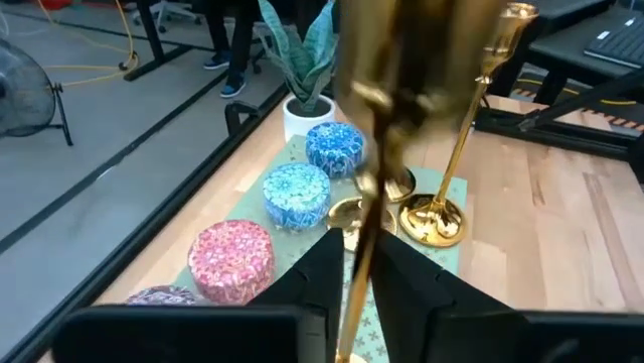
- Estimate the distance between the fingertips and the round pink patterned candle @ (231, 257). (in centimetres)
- 15.9 centimetres
